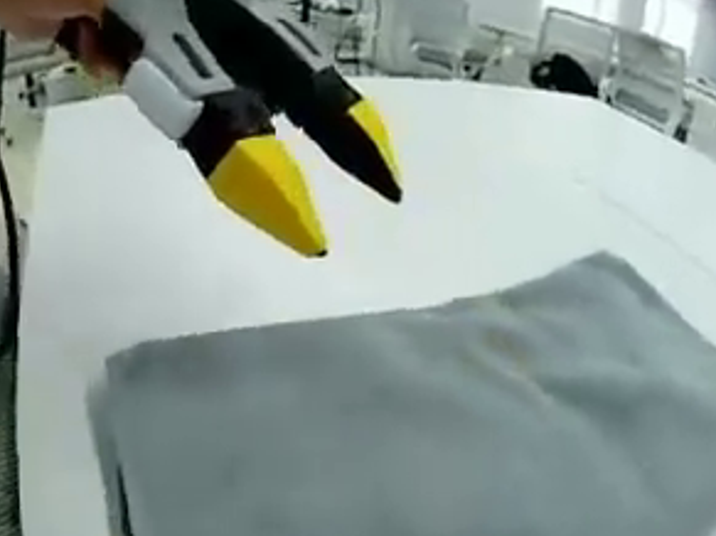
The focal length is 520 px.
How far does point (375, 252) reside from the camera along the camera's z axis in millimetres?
360

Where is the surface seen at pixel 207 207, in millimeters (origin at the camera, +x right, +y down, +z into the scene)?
(-115, -49, 394)

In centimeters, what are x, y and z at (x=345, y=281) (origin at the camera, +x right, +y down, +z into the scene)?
(-0.8, 0.8, 32.5)

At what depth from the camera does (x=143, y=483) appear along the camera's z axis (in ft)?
0.580

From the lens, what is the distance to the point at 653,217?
0.523 meters

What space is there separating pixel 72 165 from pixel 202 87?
0.368m

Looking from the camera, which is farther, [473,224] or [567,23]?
[567,23]

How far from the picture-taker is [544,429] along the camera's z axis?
23.6cm

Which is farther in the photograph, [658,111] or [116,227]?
[658,111]

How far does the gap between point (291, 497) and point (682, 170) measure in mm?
869

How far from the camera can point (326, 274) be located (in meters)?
0.329

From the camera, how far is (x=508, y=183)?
1.697ft

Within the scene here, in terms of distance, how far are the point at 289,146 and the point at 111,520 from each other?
1.416 ft

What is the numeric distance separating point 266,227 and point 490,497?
143mm

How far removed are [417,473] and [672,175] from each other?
740 millimetres

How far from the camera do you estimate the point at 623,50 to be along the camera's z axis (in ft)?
8.407

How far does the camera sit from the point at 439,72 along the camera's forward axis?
312.8cm

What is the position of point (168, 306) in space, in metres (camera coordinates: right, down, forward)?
(-0.108, 0.020, 0.284)

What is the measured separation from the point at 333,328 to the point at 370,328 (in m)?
0.020

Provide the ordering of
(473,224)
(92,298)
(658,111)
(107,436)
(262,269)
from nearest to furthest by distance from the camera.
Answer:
(107,436) < (92,298) < (262,269) < (473,224) < (658,111)

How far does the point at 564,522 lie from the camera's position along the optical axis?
0.631ft

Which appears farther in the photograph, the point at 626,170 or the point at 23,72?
the point at 23,72

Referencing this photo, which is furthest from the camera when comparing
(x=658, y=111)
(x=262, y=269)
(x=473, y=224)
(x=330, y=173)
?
(x=658, y=111)
